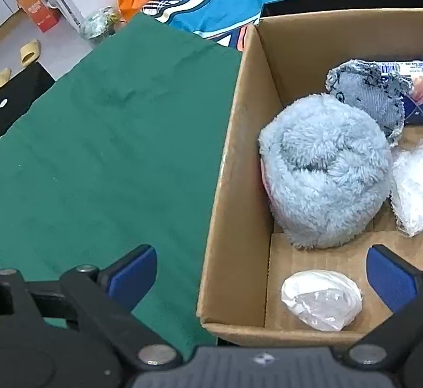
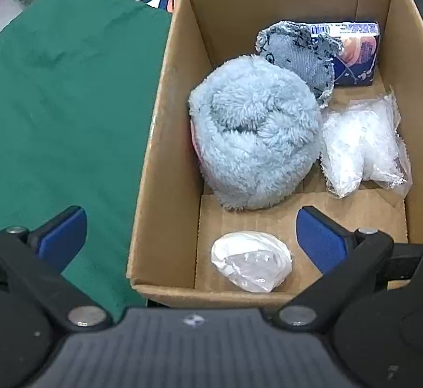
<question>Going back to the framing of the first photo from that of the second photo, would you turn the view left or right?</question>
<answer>left</answer>
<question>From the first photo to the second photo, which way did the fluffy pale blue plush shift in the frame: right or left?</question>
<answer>left</answer>
